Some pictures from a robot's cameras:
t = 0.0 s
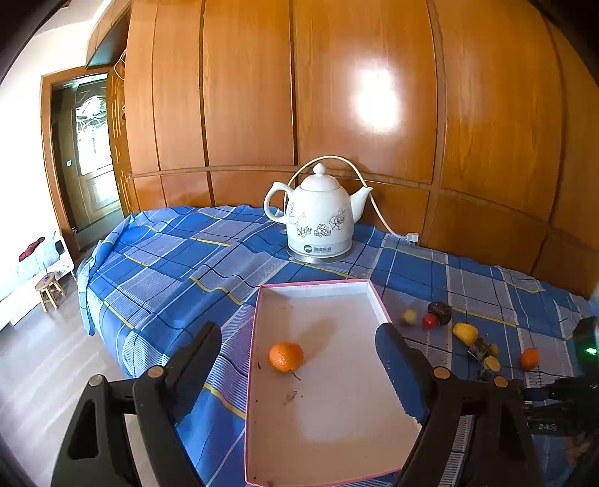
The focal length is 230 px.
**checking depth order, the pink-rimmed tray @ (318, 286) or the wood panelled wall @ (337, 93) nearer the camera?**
That would be the pink-rimmed tray.

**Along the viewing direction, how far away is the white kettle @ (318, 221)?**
About 17.5 inches from the camera.

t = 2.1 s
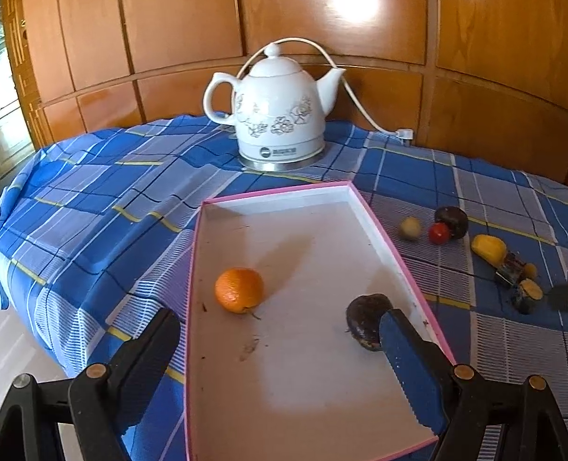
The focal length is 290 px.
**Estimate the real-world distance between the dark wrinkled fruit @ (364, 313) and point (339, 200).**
7.4 inches or so.

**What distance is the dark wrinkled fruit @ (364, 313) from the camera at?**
The depth is 8.0 inches.

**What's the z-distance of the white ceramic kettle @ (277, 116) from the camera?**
Roughly 15.7 inches.

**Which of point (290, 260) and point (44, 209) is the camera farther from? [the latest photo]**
Farther: point (44, 209)

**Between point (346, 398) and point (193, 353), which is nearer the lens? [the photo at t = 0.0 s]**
Point (193, 353) is closer.

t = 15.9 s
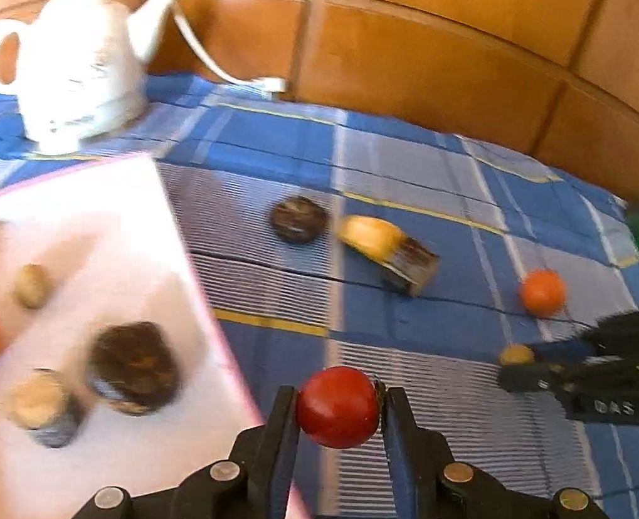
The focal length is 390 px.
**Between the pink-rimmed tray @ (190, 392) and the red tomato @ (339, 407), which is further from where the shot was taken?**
The pink-rimmed tray, it's more distant.

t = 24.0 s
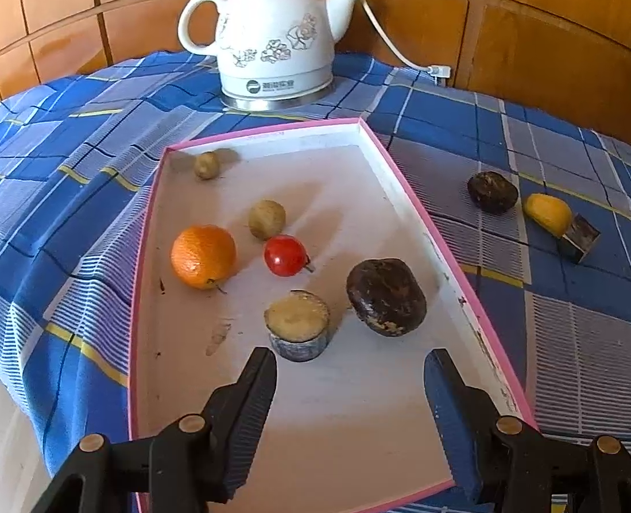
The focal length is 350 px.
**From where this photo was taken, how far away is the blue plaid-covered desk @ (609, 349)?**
7.2 inches.

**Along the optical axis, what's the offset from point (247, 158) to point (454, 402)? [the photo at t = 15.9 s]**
Looks like -6.0 inches.

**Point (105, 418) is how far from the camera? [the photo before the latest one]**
Close to 6.3 inches.

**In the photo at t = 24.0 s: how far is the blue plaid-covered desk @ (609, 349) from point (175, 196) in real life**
14.5 inches or so.

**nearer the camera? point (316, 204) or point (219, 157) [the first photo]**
Pretty sure it's point (316, 204).

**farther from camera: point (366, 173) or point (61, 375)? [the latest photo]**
Point (366, 173) is more distant.

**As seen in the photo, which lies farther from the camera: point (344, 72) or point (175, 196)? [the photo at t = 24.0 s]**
I'd go with point (344, 72).

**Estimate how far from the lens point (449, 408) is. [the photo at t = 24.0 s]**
I'd estimate 3.4 inches.

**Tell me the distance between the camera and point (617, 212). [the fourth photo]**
About 11.5 inches from the camera.

